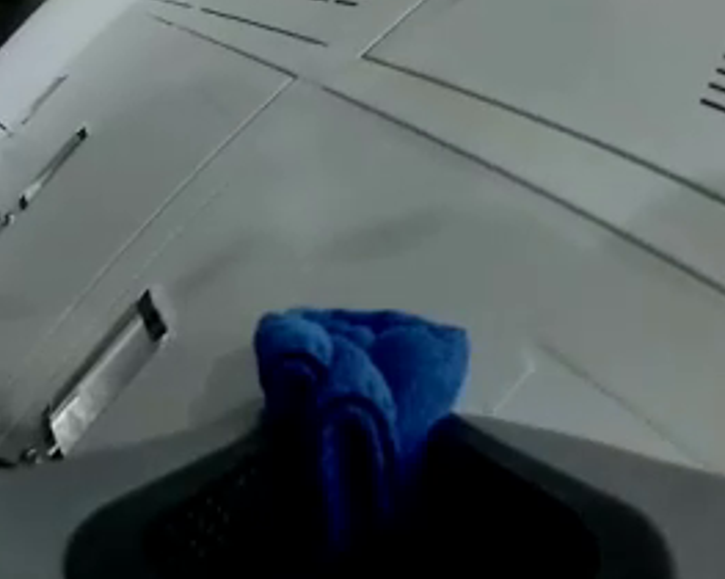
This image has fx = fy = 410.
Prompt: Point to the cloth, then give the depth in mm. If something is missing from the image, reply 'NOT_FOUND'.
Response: [356, 401], 86 mm

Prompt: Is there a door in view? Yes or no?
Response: yes

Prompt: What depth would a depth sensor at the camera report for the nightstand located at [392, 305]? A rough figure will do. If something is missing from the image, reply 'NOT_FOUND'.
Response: NOT_FOUND

